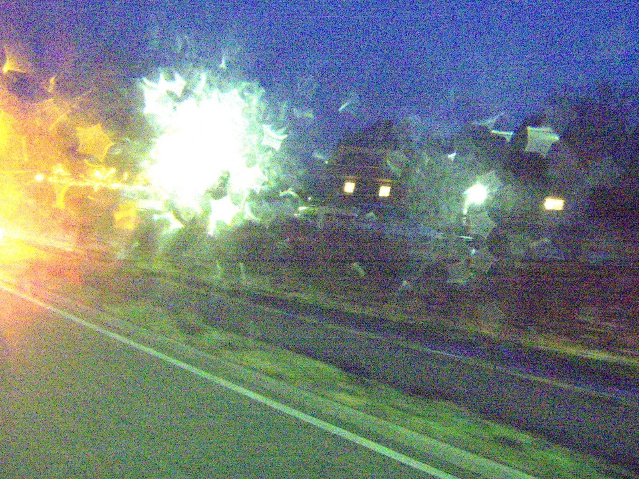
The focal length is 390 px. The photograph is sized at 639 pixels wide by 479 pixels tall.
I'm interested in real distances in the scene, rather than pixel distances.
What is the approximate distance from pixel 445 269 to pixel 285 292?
202 inches

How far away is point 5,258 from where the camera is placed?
6804 millimetres

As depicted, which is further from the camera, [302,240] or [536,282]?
[302,240]

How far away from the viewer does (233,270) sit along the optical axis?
13634 millimetres

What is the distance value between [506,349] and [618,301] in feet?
11.8

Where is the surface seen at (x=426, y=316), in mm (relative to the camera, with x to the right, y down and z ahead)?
(3185, 2200, 11537)

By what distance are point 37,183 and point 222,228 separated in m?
8.98

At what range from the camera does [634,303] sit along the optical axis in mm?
10037

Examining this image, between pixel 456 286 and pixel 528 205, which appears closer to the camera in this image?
pixel 456 286

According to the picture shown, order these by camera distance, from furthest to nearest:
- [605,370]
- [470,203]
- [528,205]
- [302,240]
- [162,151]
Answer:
1. [470,203]
2. [162,151]
3. [528,205]
4. [302,240]
5. [605,370]

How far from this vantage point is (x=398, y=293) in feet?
39.1

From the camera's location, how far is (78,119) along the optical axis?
44215mm

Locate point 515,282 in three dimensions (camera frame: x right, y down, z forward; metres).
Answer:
(5.62, 1.17, 10.99)

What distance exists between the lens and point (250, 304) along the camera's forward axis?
9901 millimetres

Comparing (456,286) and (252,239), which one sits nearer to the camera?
(456,286)

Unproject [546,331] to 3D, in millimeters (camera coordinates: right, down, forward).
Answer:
(6278, 2450, 10546)

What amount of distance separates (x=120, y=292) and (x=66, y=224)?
1002 cm

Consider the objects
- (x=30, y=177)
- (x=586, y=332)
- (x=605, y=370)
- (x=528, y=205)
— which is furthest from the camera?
(x=528, y=205)

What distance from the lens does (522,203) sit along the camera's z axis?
30.0 m

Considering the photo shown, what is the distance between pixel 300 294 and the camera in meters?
12.8

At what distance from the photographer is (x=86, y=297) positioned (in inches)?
280

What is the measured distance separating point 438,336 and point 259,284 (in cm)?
622

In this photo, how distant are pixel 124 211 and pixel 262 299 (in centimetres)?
496
